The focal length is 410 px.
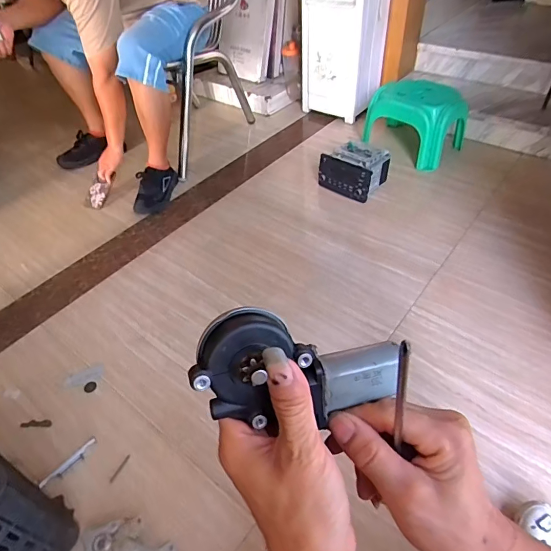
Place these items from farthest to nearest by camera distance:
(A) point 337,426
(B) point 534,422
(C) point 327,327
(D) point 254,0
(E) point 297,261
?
(D) point 254,0
(E) point 297,261
(C) point 327,327
(B) point 534,422
(A) point 337,426

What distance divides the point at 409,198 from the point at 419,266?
289 millimetres

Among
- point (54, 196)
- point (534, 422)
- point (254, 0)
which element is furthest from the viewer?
point (254, 0)

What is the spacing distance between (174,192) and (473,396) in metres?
1.109

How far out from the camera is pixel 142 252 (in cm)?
125.6

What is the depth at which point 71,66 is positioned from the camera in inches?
56.04

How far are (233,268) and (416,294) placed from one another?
497mm

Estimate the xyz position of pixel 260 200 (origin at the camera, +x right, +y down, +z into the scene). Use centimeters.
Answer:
(-4.9, -25.1, 137.4)

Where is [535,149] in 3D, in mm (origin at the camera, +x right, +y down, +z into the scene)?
(773, -376, 1223)

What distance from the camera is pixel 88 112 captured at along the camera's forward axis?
1.538 metres

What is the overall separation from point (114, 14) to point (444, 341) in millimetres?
1240

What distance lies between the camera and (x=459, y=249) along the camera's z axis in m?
1.117

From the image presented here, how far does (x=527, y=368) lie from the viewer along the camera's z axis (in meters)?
0.889

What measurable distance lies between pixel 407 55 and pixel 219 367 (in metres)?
1.626

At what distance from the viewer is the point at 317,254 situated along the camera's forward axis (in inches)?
47.19

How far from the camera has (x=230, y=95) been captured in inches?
70.81

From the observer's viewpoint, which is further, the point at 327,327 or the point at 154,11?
the point at 154,11

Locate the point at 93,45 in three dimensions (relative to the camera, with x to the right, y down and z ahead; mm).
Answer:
(-519, -658, 1175)

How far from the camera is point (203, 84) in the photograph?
1.892 m

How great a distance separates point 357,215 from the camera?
4.336 ft

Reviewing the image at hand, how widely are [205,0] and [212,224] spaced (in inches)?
27.78

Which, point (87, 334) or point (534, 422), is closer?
point (534, 422)

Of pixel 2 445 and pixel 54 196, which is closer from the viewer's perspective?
pixel 2 445
